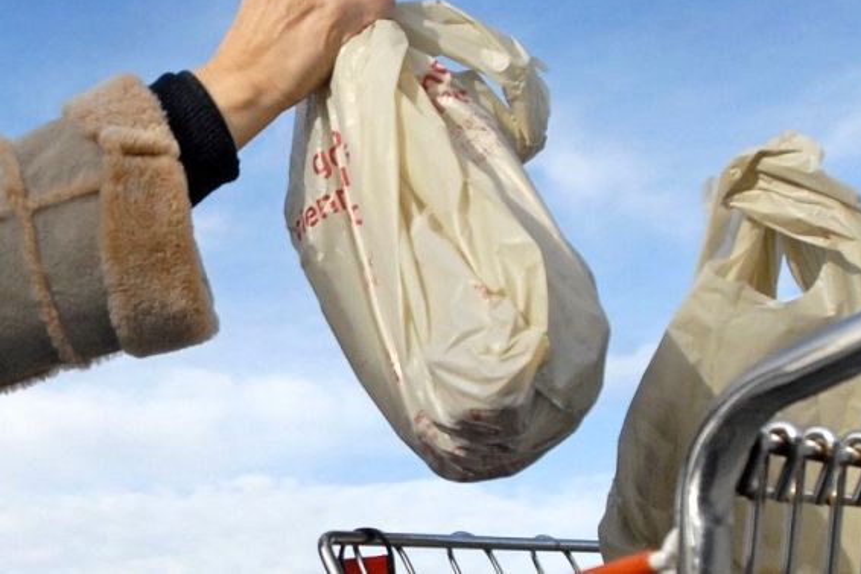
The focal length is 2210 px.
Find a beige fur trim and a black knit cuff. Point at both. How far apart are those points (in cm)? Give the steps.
Beige fur trim: pixel (143, 223), depth ≈ 120.0 cm
Black knit cuff: pixel (196, 133), depth ≈ 123.7 cm
Gap in the image plane ≈ 5.5 cm
Depth gap = 123.7 − 120.0 = 3.7 cm
Distance = √(gap in the image plane² + depth gap²) = √(5.5² + 3.7²) = 6.6 cm
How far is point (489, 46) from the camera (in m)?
1.367
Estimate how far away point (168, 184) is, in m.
1.206
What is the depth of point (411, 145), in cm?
126.3
